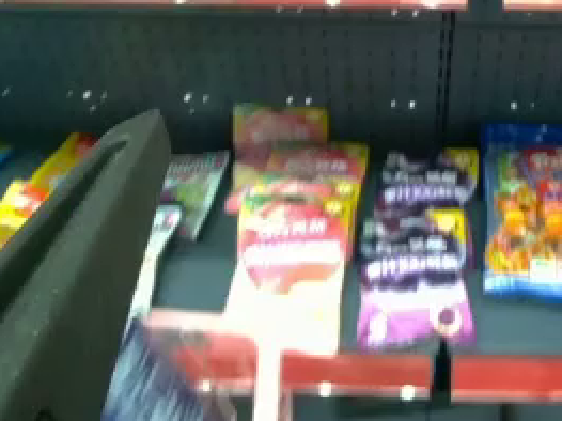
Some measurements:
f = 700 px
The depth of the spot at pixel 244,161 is 82 centimetres.
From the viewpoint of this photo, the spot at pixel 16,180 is 84 centimetres away.
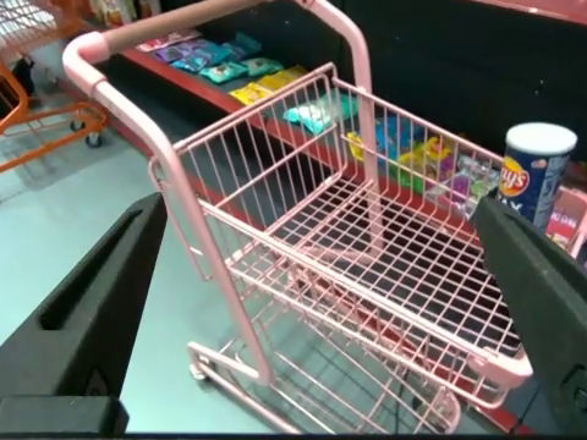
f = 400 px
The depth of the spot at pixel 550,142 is 42 centimetres.
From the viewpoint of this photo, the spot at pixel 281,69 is 123 centimetres away.
